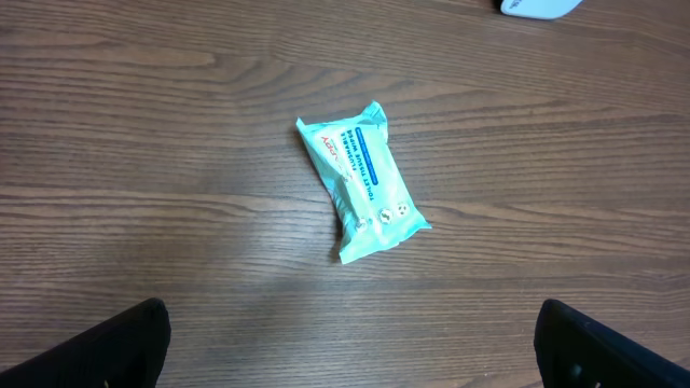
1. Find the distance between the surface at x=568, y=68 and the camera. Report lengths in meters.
Roughly 0.397 meters from the viewpoint.
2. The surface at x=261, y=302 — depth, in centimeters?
About 28.6 centimeters from the camera.
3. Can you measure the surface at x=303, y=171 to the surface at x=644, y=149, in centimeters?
It comes to 40.4 centimeters.
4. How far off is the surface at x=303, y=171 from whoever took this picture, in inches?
The camera is 12.1 inches from the surface at x=303, y=171.
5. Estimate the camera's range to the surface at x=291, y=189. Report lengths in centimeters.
It's 30.3 centimeters away.
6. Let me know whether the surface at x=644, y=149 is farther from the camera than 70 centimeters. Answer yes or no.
no
